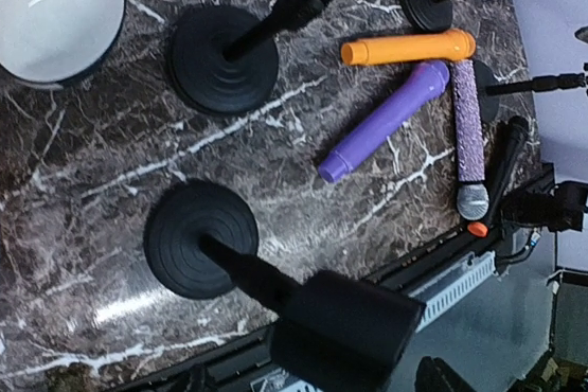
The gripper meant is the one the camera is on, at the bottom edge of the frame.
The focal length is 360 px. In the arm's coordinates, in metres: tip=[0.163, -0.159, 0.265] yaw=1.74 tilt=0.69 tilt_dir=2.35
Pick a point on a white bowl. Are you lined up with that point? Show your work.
White bowl: at (56, 9)
Spot straight below the gripper: (279, 350)
Offset right in the picture ~ -0.093 m
Offset up in the picture ~ 0.190 m
Picture right, in the arm's axes = (cos(yaw), sin(yaw)) = (cos(1.74), sin(1.74)) = (-0.168, 0.986)
Picture up, in the arm's axes = (-sin(yaw), cos(yaw)) = (-0.986, -0.168)
Move = offset right * picture right + offset up * picture up = -0.093 * (-0.168, 0.986) + 0.190 * (-0.986, -0.168) = (-0.172, -0.124) m
Goal = tip + move = (0.163, -0.159) + (-0.172, -0.124) = (-0.009, -0.283) m
Distance to move = sqrt((-0.172)**2 + (-0.124)**2) = 0.212 m
Lined up (within 0.02 m)? 0.212 >= 0.02, so no
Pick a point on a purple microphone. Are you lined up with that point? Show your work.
Purple microphone: at (426, 85)
Spot straight below the gripper: (279, 350)
Offset right in the picture ~ 0.310 m
Offset up in the picture ~ 0.165 m
Picture right, in the arm's axes = (cos(yaw), sin(yaw)) = (cos(1.74), sin(1.74)) = (-0.168, 0.986)
Picture up, in the arm's axes = (-sin(yaw), cos(yaw)) = (-0.986, -0.168)
Move = offset right * picture right + offset up * picture up = 0.310 * (-0.168, 0.986) + 0.165 * (-0.986, -0.168) = (-0.215, 0.278) m
Goal = tip + move = (0.163, -0.159) + (-0.215, 0.278) = (-0.052, 0.119) m
Distance to move = sqrt((-0.215)**2 + 0.278**2) = 0.351 m
Lined up (within 0.02 m)? 0.351 >= 0.02, so no
